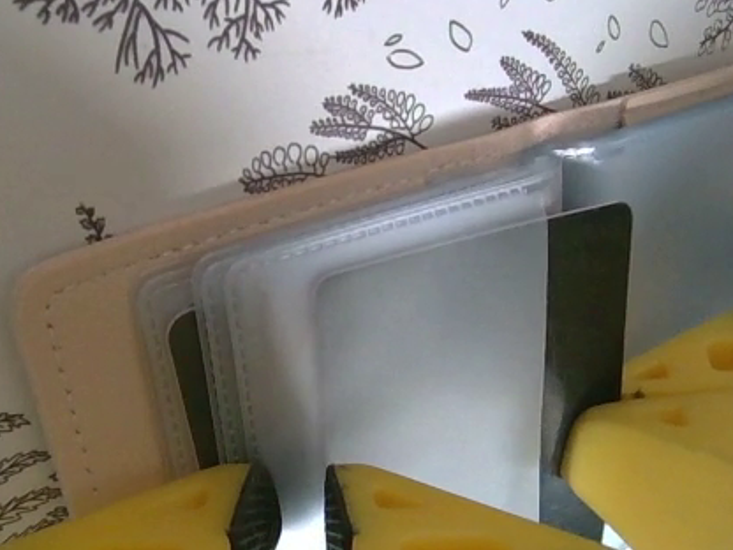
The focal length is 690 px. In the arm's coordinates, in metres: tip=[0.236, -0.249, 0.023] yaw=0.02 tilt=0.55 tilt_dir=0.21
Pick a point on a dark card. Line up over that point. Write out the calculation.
Dark card: pixel (587, 323)
Where the gripper would land: (286, 489)
Gap right in the image ≈ 0.054 m
Gap up in the image ≈ 0.014 m
Image right, in the arm's axes = (cos(yaw), sin(yaw)) = (cos(0.02), sin(0.02)) = (1.000, 0.020)
Image up, in the arm's axes = (-sin(yaw), cos(yaw)) = (-0.020, 1.000)
Move = gap right * image right + gap up * image up = 0.054 * (1.000, 0.020) + 0.014 * (-0.020, 1.000) = (0.054, 0.015) m
Goal = tip + move = (0.236, -0.249) + (0.054, 0.015) = (0.290, -0.234) m
Distance to move = sqrt(0.054^2 + 0.015^2) = 0.056 m
Lined up to begin with (within 0.02 m)? 0.056 >= 0.02, so no
